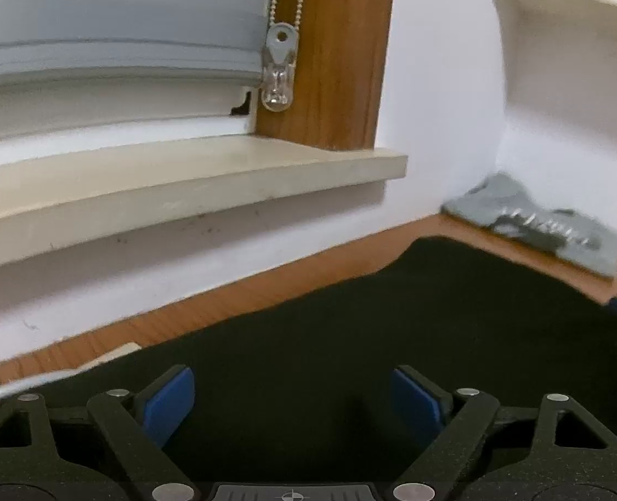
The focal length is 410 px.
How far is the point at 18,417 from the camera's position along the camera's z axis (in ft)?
0.232

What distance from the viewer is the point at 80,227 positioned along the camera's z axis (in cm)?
19.4

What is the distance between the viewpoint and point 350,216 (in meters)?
0.462

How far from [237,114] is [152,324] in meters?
0.240

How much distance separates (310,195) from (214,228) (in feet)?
0.370

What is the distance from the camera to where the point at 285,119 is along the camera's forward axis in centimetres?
40.2

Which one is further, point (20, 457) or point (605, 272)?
point (605, 272)

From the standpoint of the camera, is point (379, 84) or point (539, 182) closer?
point (379, 84)

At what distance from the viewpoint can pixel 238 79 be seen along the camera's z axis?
1.180 ft

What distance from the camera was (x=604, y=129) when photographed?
2.211 ft

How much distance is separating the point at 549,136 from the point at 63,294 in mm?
910

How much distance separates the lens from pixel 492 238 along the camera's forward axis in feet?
1.886

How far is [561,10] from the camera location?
1.931 ft

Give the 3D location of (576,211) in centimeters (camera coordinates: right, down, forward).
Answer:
(57.4, -9.0, 74.4)

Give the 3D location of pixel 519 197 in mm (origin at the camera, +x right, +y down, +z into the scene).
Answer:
(433, -114, 763)

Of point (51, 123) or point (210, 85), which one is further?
point (210, 85)

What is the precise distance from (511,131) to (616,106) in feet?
0.856

